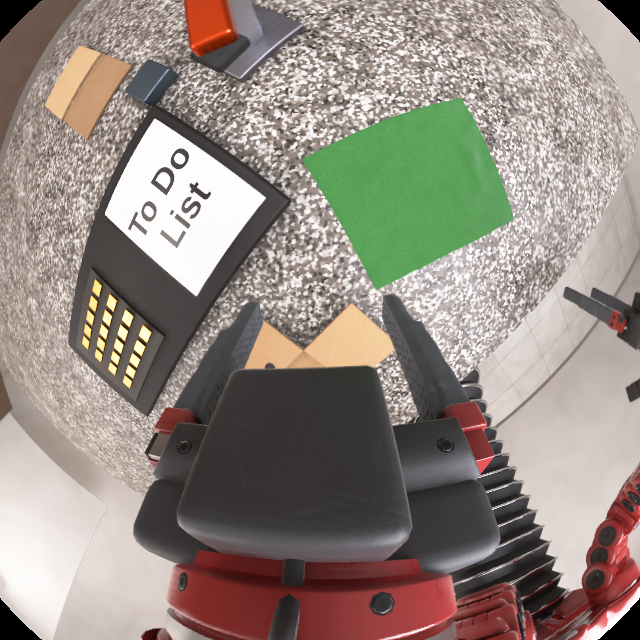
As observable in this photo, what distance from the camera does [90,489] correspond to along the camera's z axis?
3.455 feet

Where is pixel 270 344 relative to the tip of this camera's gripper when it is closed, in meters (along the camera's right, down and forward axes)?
(-0.059, 0.036, 0.125)

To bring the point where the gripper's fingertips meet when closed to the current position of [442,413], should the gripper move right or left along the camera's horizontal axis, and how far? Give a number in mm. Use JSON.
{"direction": "right", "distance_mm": 40}

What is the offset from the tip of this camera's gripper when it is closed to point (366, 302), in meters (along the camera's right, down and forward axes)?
(0.051, -0.012, 0.111)

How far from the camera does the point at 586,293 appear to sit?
108.6 cm

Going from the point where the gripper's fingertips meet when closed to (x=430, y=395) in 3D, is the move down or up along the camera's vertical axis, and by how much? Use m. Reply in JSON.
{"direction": "down", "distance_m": 0.034}

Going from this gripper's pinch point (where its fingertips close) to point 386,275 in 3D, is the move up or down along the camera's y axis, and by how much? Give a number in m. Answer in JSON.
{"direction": "up", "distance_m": 0.041}

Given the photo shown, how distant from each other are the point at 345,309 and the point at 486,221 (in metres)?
0.195

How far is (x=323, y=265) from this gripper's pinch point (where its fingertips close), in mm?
108

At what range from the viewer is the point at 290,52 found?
16.2 cm

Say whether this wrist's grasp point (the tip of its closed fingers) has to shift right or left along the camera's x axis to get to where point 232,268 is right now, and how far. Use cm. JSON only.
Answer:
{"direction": "left", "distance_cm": 9.0}

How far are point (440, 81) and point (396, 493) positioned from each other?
33.8 cm

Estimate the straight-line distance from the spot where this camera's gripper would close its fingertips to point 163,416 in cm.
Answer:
11.7

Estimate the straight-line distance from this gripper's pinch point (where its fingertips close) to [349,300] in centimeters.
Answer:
11.6

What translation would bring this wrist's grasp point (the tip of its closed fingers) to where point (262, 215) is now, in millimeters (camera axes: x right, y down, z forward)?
(-55, -92, 56)

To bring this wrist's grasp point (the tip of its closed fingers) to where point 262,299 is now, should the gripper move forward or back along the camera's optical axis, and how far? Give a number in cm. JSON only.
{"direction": "forward", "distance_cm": 11.3}

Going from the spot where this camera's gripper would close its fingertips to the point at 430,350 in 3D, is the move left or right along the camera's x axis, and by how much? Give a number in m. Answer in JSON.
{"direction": "right", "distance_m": 0.047}

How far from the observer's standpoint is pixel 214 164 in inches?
7.90

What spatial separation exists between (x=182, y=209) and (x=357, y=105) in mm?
207

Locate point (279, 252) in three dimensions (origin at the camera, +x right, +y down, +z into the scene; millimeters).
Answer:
(-42, -71, 259)
